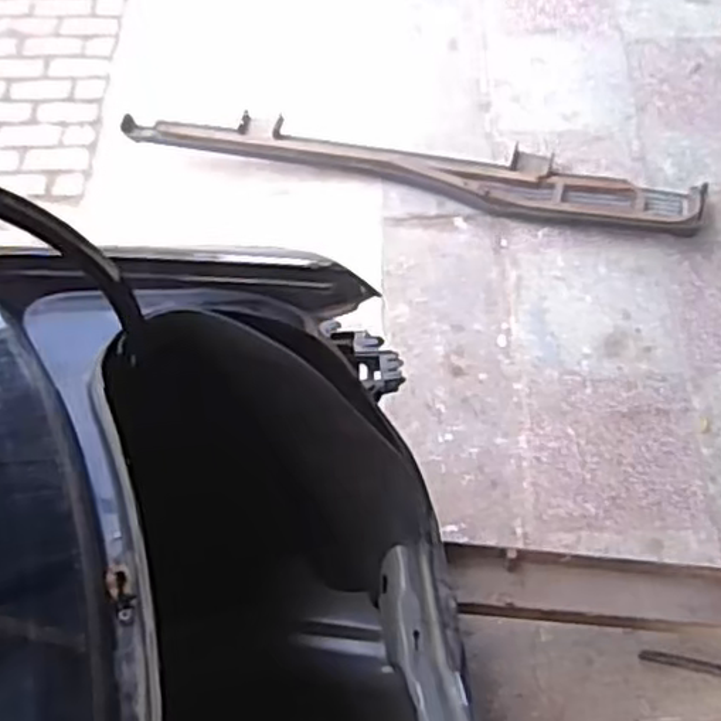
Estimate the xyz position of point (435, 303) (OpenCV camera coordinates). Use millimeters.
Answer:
(185, -127, 2069)

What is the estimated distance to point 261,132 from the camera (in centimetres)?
243.5

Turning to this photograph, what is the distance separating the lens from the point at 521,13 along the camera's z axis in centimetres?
268.3

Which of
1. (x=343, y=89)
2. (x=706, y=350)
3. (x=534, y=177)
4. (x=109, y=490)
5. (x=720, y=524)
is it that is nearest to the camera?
(x=109, y=490)

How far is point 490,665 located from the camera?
1526 mm

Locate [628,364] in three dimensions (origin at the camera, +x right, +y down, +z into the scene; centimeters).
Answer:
(61.2, 0.8, 189.7)

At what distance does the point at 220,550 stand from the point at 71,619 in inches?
29.62

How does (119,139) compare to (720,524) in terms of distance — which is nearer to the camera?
(720,524)

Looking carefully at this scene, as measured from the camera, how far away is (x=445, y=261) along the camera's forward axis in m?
2.13

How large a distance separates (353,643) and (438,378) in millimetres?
697

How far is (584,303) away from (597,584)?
2.612ft

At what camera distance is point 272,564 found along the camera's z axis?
1490 mm

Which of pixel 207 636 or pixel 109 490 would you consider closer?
pixel 109 490

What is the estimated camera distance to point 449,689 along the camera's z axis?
105.2cm

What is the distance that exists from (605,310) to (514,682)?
0.93 m

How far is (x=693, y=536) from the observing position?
5.403 ft

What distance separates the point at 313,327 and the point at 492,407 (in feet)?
2.97

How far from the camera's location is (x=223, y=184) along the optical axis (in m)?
2.60

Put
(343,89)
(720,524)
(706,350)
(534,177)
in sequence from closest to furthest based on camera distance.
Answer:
(720,524), (706,350), (534,177), (343,89)

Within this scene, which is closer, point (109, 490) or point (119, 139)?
point (109, 490)

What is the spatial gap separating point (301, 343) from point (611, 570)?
0.78 metres

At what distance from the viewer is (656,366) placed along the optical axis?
1.88m

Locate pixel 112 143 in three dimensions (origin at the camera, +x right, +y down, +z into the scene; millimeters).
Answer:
(-697, -602, 2782)
